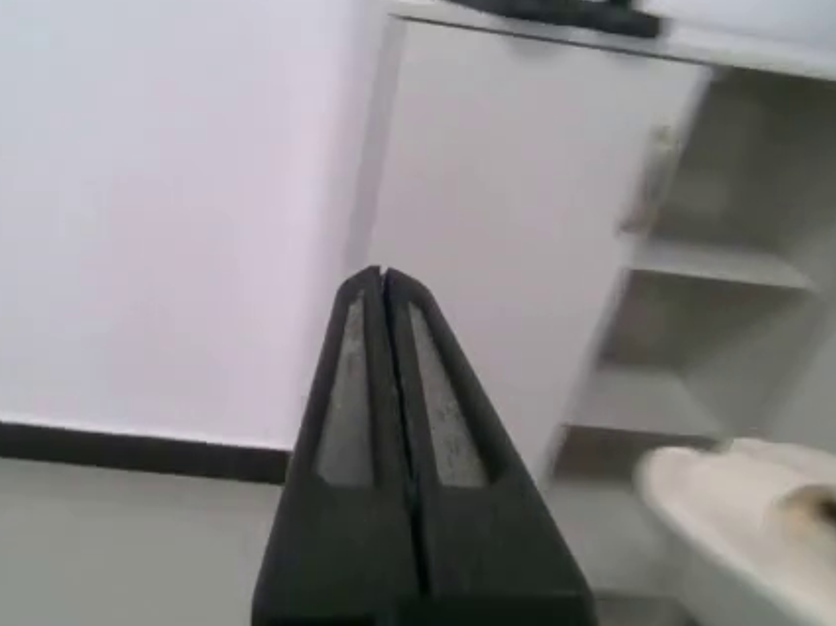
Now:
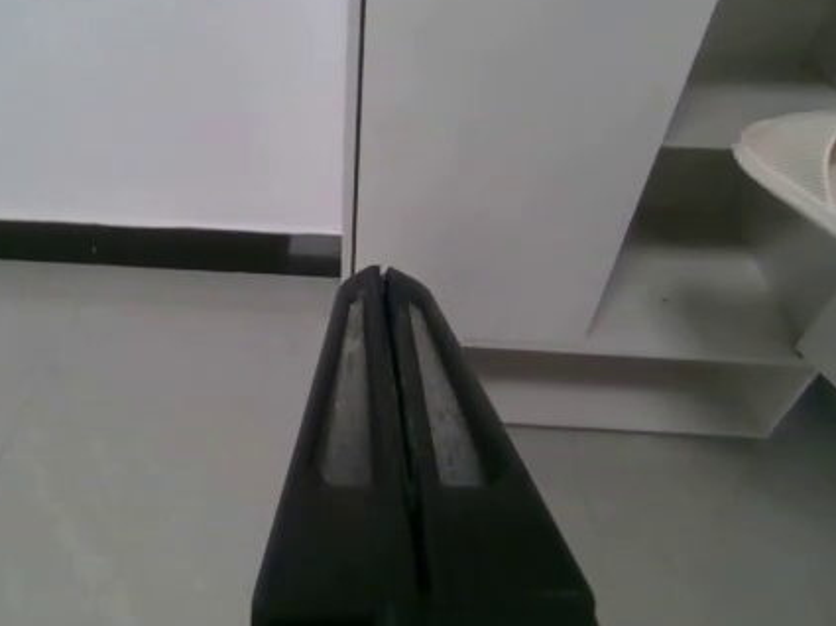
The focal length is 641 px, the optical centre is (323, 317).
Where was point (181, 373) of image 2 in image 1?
[144, 580]
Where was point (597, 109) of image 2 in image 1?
[516, 411]
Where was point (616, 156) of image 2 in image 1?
[530, 441]
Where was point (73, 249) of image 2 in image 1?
[41, 447]
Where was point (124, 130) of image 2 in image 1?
[107, 352]
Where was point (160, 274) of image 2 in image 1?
[123, 474]
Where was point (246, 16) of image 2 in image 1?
[229, 275]
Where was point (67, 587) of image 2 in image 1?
out of view
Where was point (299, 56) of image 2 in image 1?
[271, 306]
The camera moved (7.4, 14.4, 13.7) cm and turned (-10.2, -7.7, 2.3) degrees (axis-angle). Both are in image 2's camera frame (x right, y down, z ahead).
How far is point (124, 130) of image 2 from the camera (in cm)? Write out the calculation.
Match in image 1: (107, 352)
Lens distortion: small
Corrected for the turn = (107, 352) rotated by (10.2, 7.7, -2.3) degrees = (198, 245)
Shift in y = 245 - 130 = 115 px
Pixels from centre = 245 - 317 = -72 px
Depth = (focal length * move down - pixels from centre * move ahead) / shift = (641 * 14.4 - (-72) * 13.7) / 115 = (9230.4 - (-986.4)) / 115 = 10216.8 / 115 = 88.8 cm
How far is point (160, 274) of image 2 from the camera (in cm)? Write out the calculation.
Match in image 1: (123, 474)
Lens distortion: small
Corrected for the turn = (123, 474) rotated by (10.2, 7.7, -2.3) degrees = (222, 360)
Shift in y = 360 - 274 = 86 px
Pixels from centre = 360 - 317 = 43 px
Depth = (focal length * move down - pixels from centre * move ahead) / shift = (641 * 14.4 - 43 * 13.7) / 86 = (9230.4 - 589.1) / 86 = 8641.3 / 86 = 100.5 cm
